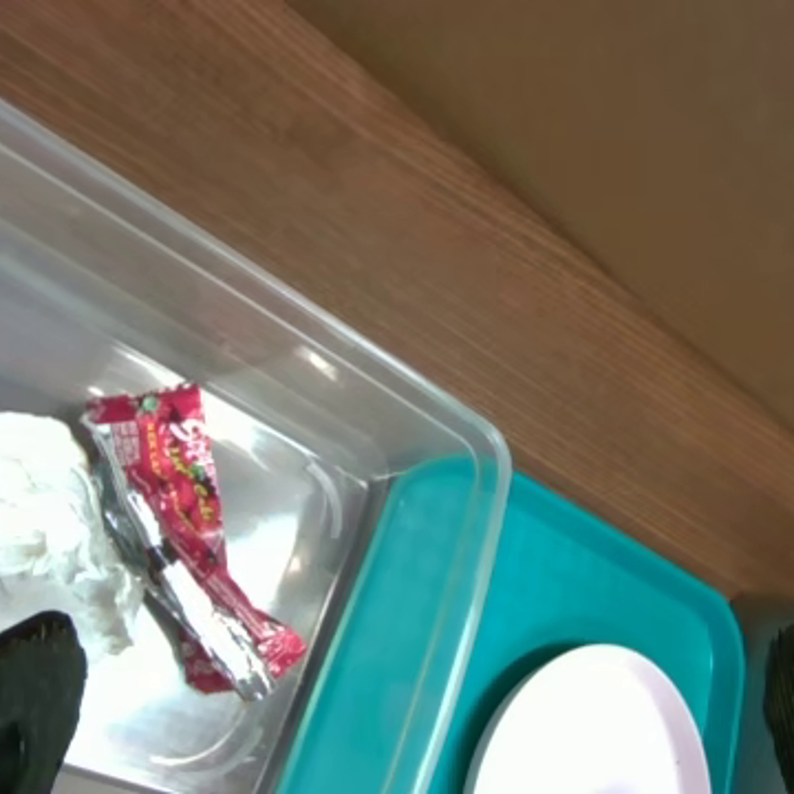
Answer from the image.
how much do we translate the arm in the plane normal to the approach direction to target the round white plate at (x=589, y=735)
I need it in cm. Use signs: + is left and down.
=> -9.5, 28.6
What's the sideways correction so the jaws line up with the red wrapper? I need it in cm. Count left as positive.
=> 11.3
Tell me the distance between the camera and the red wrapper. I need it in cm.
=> 29.5
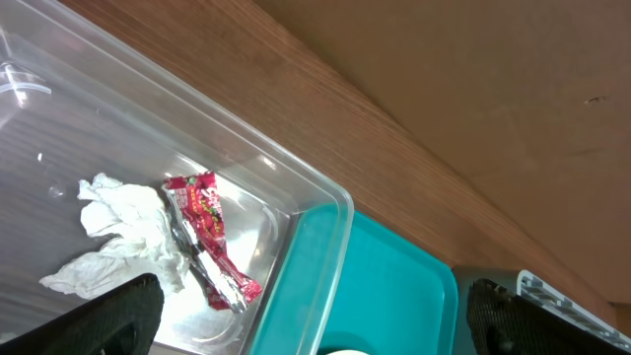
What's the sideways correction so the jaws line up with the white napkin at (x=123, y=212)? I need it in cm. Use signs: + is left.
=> 16.2
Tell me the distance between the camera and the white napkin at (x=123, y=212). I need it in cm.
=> 26.9
